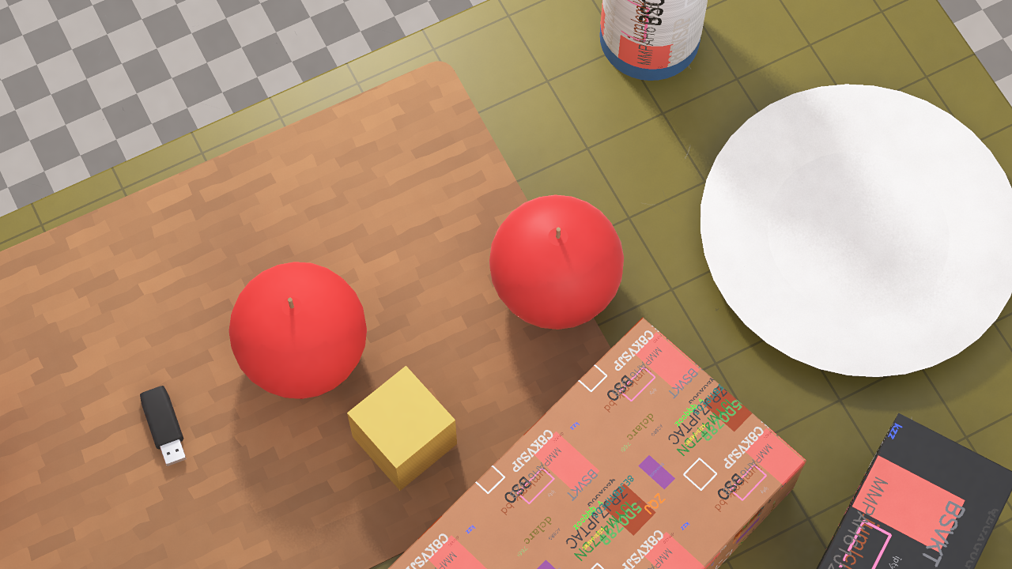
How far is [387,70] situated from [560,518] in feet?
1.096

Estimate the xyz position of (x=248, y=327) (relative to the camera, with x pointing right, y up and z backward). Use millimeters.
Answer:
(-146, -24, -1101)

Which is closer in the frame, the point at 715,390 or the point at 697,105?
the point at 715,390

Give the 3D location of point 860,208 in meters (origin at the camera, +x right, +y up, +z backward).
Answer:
(0.219, 0.047, -1.199)

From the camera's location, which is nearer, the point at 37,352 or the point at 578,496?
the point at 578,496

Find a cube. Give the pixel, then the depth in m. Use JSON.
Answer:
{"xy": [402, 427], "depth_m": 1.100}

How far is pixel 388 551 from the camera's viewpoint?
1.117m

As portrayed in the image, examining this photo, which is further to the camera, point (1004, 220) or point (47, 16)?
point (47, 16)

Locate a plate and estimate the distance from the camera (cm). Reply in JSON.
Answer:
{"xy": [859, 230], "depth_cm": 119.3}

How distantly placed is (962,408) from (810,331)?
100 mm

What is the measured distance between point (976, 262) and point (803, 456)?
6.42 inches

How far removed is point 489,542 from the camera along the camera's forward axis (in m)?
1.063

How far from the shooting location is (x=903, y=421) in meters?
1.077

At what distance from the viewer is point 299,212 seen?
120.1 centimetres

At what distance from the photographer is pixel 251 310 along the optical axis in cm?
110.3

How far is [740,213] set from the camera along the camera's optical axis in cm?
119.0

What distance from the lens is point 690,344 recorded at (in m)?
1.168

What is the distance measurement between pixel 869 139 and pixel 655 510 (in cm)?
29.7

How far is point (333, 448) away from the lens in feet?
3.744
